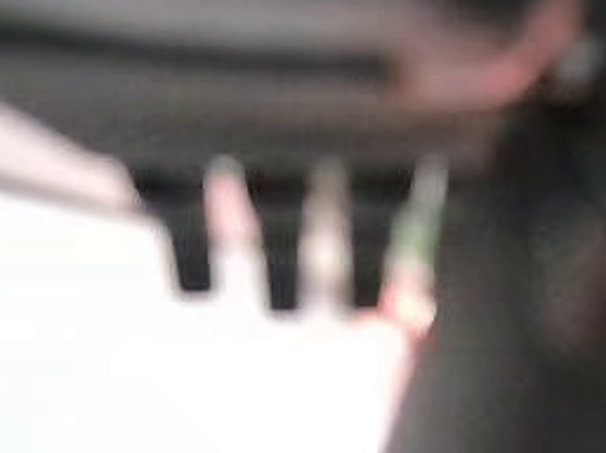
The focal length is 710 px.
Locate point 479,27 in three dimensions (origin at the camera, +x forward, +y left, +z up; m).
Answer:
(0.055, -0.013, 0.014)

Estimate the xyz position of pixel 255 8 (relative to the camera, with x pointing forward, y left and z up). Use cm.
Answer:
(5.5, 0.3, 1.5)

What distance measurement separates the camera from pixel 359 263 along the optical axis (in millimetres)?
125

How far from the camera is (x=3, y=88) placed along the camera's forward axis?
0.066 meters

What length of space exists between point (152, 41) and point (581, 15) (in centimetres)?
3.2

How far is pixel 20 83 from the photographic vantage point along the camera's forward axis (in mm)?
65

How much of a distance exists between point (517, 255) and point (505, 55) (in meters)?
0.015

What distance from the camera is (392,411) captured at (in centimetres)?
6.9

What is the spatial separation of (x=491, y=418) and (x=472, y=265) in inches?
0.49

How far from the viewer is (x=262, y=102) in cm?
6.5

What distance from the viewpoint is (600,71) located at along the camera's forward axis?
5.8cm

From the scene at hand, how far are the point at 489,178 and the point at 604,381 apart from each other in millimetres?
20

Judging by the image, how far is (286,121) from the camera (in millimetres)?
68

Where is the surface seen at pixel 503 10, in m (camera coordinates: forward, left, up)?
(0.054, -0.014, 0.015)

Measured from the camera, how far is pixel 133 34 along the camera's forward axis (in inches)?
2.29

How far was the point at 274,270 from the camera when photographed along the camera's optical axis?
0.412ft
